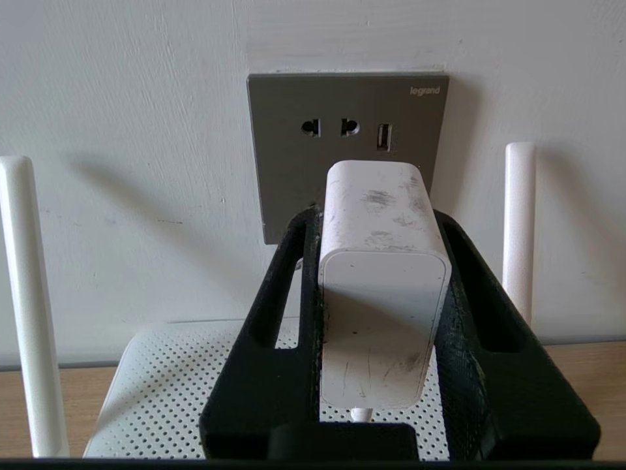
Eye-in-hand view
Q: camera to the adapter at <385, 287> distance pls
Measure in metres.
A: Its depth is about 0.095 metres.
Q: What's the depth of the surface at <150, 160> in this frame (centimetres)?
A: Roughly 21.4 centimetres.
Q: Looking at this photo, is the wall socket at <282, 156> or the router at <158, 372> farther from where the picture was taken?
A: the router
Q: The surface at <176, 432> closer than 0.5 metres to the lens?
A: yes
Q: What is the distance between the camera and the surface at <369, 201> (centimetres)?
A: Close to 10.8 centimetres.
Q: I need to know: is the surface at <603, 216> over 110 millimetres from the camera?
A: yes
